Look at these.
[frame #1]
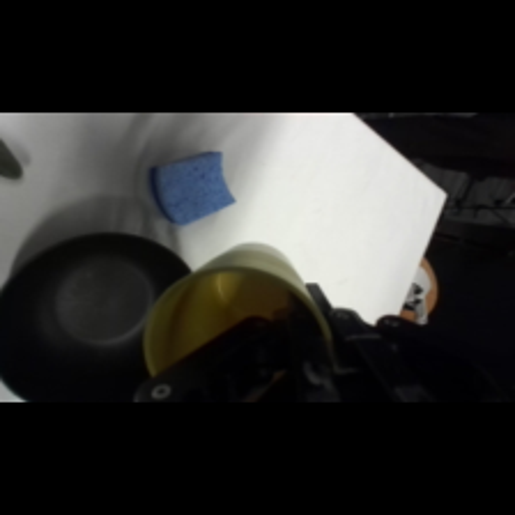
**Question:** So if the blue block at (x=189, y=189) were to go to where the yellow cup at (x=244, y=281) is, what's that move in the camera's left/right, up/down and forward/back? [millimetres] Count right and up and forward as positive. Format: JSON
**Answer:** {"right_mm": 59, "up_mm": -85, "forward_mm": -91}

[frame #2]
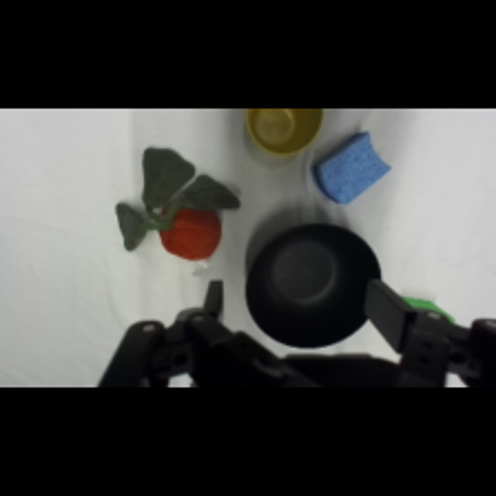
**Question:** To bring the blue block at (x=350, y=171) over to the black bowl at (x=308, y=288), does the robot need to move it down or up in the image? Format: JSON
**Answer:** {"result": "down"}

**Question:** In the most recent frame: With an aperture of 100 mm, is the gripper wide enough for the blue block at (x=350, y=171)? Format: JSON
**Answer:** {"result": true}

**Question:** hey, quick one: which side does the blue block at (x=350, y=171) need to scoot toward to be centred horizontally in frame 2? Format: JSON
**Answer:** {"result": "left"}

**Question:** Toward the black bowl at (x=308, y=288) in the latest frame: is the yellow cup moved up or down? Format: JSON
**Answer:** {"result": "down"}

